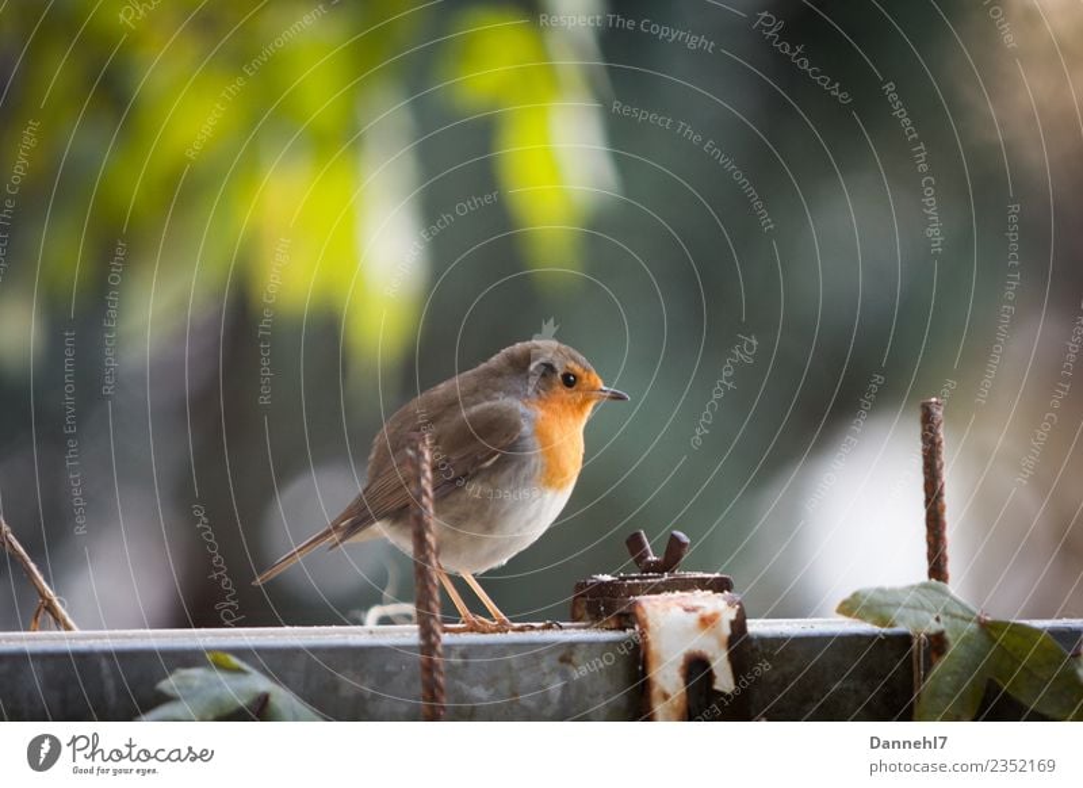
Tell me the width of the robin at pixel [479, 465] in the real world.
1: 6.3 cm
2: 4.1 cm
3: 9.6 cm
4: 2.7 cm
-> 1
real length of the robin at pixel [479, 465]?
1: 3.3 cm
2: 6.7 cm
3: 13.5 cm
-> 3
